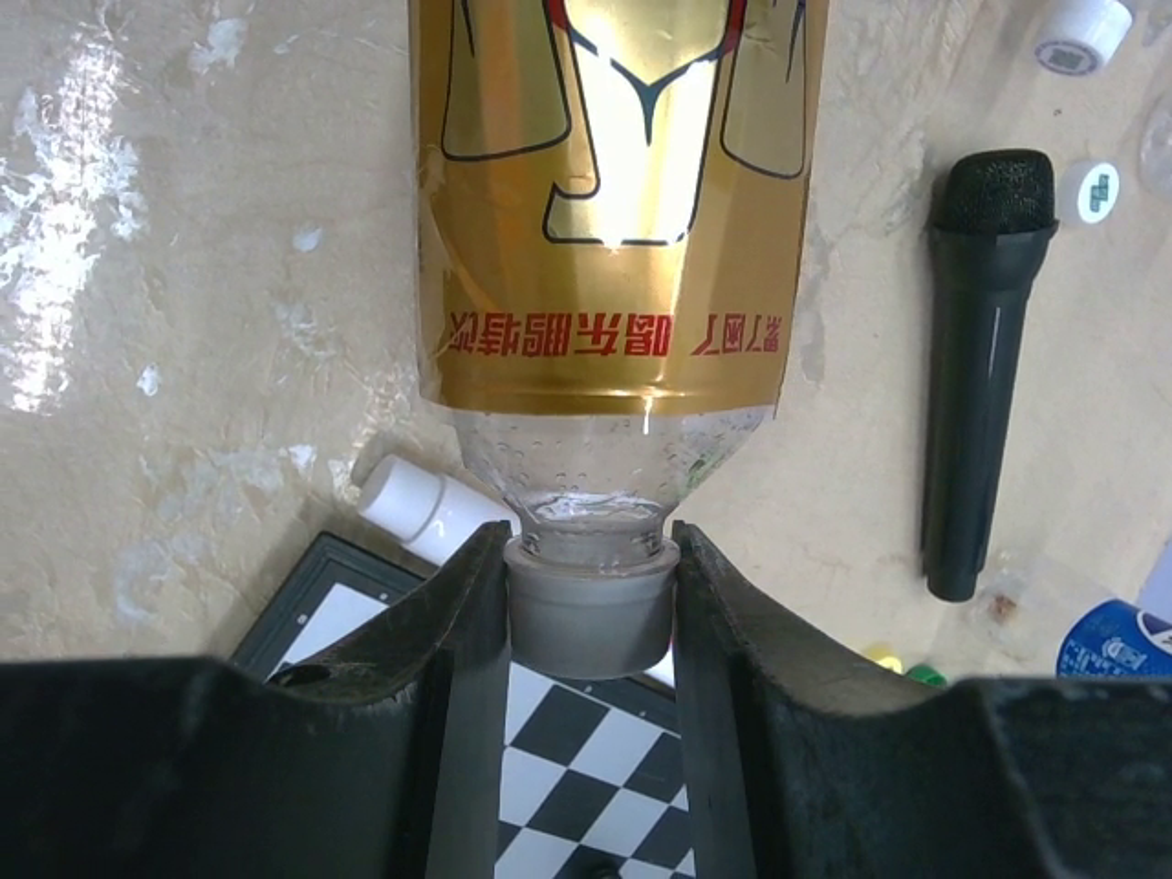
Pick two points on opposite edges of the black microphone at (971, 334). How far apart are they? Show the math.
Actual size ≈ 21.1 cm
Endpoints: (923, 555), (1011, 151)
Size in the image = √((1011 − 923)² + (555 − 151)²) = 413 px
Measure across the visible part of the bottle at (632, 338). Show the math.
Actual size ≈ 5.5 cm
Endpoints: (422, 338), (786, 338)
Size in the image = 786 − 422 = 364 px
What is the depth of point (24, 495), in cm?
23.2
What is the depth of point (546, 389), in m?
0.096
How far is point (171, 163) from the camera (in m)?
0.217
